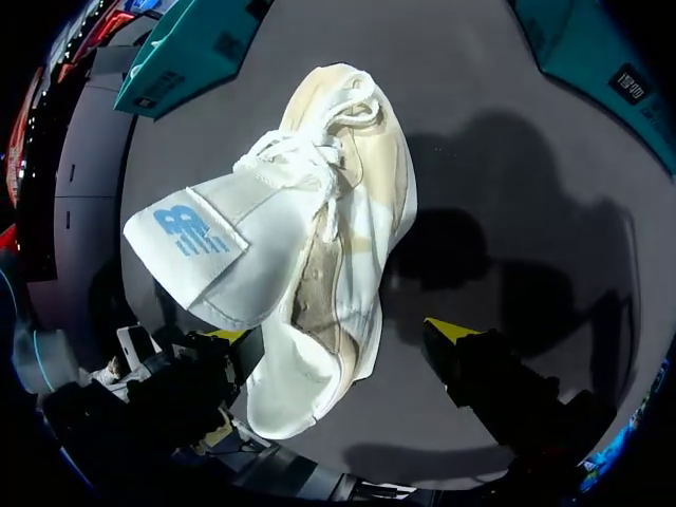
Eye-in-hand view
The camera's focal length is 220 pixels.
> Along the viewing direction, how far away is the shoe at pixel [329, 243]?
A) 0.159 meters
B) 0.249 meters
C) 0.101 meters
C
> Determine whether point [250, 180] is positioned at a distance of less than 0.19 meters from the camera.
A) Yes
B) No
A
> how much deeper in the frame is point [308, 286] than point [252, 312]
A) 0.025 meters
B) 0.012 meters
A
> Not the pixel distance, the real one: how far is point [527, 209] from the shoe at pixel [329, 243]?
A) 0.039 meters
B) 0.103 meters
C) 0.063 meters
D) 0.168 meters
D
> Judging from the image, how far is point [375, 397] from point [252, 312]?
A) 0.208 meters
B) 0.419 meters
A
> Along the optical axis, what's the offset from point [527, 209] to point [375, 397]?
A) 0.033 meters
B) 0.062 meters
B
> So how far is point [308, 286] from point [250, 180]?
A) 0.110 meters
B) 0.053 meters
B
